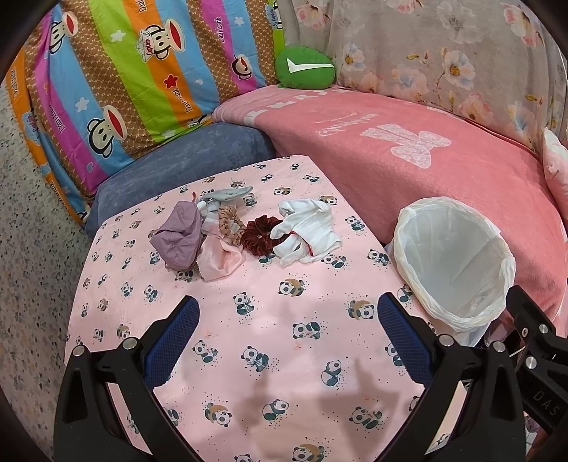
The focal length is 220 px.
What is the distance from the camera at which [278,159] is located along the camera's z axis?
0.564 metres

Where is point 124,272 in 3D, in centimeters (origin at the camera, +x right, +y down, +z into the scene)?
(-33.6, 8.0, 34.9)

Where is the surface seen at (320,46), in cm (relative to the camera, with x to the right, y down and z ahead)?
(18.3, -110.0, 93.1)

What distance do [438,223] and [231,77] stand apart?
1.096m

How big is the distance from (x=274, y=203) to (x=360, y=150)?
249mm

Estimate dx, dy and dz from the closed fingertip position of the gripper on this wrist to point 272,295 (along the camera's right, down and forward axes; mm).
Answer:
(-22, 52, 163)

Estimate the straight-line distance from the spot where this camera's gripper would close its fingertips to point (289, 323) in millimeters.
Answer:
156

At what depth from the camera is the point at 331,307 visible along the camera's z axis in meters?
0.271

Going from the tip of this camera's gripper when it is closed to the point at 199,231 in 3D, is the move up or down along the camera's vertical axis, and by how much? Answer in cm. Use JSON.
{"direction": "up", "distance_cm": 3.7}

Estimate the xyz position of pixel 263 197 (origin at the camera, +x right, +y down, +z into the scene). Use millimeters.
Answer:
(-53, -73, 449)

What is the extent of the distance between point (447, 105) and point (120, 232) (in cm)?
131.1

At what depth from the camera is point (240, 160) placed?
768mm

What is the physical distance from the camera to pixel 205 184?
518mm

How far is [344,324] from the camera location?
0.253 m

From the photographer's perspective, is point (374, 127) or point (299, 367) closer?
point (299, 367)

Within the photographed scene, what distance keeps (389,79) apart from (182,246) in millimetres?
1145

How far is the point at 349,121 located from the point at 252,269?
55.7cm

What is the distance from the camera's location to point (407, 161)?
1.381 ft

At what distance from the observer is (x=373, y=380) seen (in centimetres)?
19.7

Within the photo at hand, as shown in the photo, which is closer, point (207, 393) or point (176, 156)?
point (207, 393)

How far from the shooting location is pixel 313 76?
993 millimetres

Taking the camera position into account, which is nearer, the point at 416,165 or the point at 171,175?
the point at 416,165

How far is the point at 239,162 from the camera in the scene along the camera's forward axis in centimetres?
76.9

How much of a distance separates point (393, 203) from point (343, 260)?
0.803ft

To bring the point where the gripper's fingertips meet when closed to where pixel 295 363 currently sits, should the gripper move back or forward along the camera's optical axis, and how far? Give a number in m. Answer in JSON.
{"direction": "forward", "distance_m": 0.096}

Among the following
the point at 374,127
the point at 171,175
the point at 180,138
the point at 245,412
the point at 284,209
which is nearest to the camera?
the point at 245,412

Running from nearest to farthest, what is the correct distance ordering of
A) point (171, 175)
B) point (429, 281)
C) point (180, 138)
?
1. point (429, 281)
2. point (171, 175)
3. point (180, 138)
